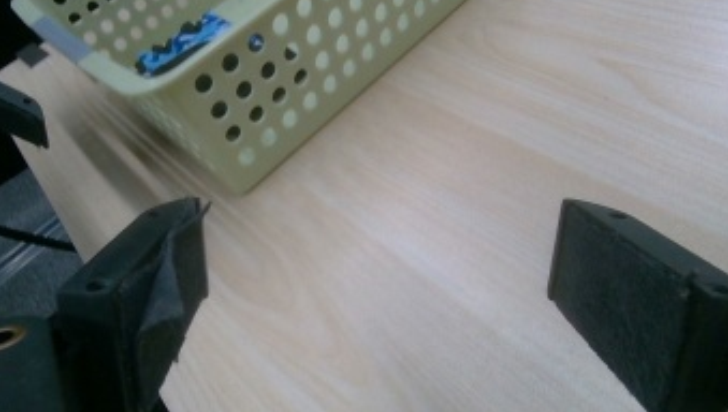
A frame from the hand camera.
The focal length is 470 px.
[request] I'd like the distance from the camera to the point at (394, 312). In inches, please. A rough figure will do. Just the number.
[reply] 7
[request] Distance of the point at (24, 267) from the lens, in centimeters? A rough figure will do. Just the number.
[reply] 109
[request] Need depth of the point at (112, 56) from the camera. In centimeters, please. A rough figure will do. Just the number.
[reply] 33
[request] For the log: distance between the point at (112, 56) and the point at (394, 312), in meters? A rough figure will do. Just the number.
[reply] 0.29
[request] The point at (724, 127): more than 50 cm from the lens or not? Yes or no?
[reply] no
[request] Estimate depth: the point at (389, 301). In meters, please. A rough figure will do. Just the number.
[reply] 0.19
